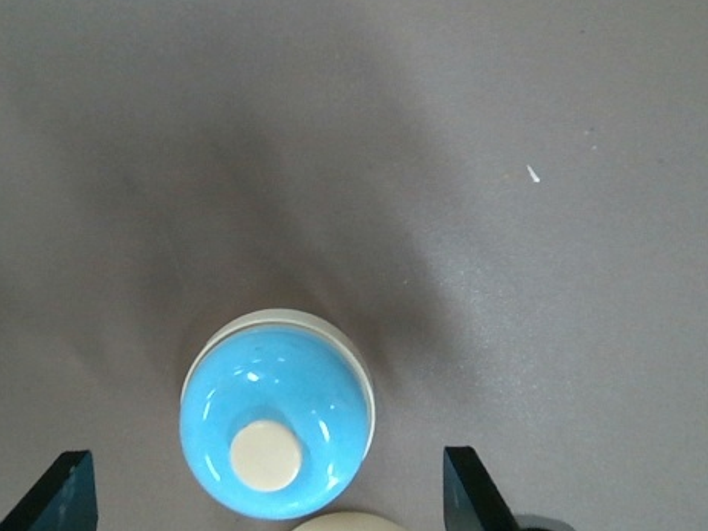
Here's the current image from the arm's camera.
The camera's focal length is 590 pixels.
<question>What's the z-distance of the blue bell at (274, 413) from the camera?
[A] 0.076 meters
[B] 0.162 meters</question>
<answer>B</answer>
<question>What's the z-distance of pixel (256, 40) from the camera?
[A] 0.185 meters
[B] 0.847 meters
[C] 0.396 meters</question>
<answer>A</answer>
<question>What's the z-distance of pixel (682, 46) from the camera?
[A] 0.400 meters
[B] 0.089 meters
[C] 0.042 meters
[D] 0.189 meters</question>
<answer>D</answer>
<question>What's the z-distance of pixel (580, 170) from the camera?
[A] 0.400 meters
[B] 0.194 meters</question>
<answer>B</answer>
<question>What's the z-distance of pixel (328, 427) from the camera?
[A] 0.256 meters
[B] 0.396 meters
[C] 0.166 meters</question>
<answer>C</answer>
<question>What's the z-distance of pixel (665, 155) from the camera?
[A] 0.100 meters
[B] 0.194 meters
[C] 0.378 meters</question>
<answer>B</answer>
